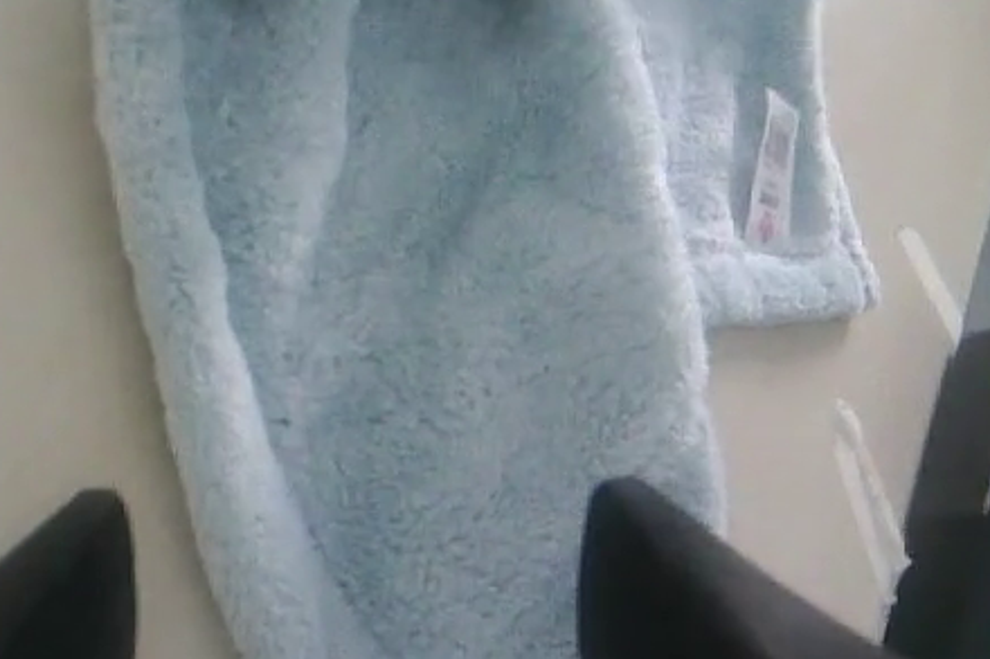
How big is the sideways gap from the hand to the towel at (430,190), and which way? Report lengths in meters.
Right by 0.013 m

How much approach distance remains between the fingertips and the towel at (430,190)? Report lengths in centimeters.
About 11.9 cm

